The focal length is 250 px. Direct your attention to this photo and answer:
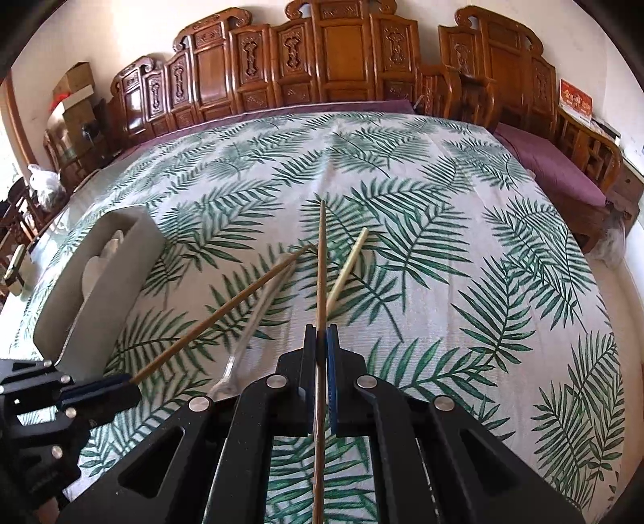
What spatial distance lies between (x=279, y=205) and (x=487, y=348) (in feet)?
0.795

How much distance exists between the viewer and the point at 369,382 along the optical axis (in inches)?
3.04

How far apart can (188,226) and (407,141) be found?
359 millimetres

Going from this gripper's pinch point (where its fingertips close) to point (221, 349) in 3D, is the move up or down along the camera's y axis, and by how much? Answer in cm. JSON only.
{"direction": "down", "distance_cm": 2.0}

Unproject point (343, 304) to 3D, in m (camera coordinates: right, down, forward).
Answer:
(0.017, 0.024, 0.182)

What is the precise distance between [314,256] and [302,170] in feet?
0.527

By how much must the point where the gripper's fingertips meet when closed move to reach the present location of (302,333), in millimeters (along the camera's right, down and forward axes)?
(-14, 6, 42)

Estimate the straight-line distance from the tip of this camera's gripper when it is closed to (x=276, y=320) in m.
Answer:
0.060

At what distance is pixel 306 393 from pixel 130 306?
0.225 m

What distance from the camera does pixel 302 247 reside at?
0.729 feet

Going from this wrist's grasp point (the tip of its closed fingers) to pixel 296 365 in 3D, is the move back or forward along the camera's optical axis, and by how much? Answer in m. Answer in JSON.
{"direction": "back", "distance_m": 0.040}

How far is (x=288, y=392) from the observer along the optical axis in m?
0.075

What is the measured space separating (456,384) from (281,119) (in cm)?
57.8

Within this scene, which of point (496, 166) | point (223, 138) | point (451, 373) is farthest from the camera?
point (223, 138)

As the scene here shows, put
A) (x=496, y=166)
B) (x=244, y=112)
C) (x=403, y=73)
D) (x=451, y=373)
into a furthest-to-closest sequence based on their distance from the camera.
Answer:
(x=244, y=112) > (x=403, y=73) > (x=496, y=166) > (x=451, y=373)

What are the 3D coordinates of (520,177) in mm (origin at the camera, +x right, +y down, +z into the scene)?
(320, -151, 280)

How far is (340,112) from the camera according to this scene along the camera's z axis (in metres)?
0.481

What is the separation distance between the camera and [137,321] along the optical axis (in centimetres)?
18.8

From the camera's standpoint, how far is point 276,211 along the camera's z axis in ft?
0.851

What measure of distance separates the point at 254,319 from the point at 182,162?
0.420 meters

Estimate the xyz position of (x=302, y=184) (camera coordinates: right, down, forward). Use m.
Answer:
(-0.022, -0.107, 0.290)

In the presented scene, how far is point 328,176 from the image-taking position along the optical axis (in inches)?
11.65

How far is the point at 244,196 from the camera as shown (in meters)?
0.289

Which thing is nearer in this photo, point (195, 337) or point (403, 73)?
point (195, 337)

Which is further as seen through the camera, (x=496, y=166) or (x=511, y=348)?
(x=496, y=166)

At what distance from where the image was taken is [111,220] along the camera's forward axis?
237 mm
